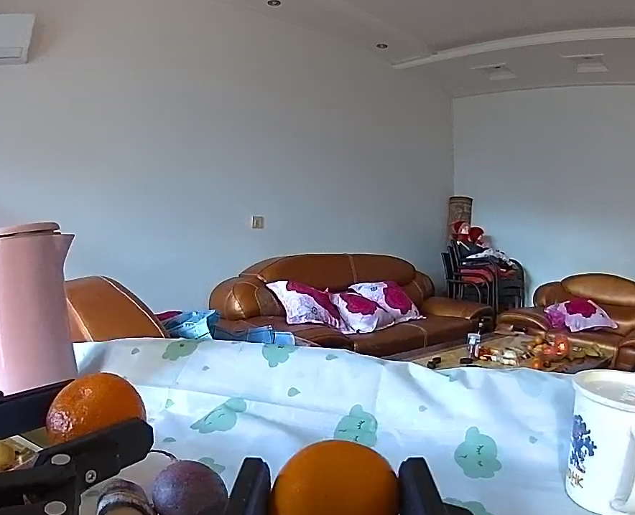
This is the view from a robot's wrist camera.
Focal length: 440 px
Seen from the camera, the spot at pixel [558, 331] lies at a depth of 2.9 m.
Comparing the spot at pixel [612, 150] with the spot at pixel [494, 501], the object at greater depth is the spot at pixel [612, 150].
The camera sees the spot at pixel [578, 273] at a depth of 3.7 m.
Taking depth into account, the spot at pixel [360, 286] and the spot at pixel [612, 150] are 2.8 m apart.
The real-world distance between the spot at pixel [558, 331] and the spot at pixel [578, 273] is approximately 1.2 m.
